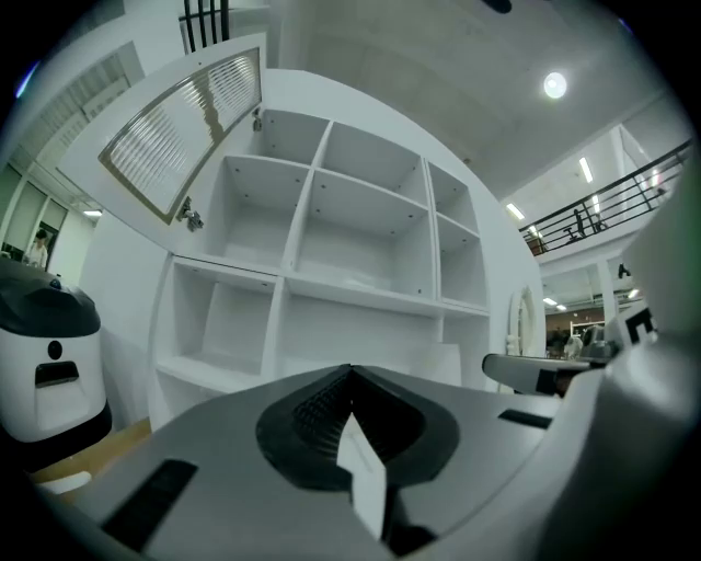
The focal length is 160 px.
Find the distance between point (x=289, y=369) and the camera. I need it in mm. Roughly 521 millimetres.
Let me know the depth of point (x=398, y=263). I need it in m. 0.677 metres, roughly.
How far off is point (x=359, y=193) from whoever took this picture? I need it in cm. Around 49.8 centimetres.
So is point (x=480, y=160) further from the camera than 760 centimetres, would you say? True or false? False
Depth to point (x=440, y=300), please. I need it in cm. It's 45.2 centimetres away.
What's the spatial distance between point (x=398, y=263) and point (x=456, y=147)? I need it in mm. The distance is about 4909 millimetres.
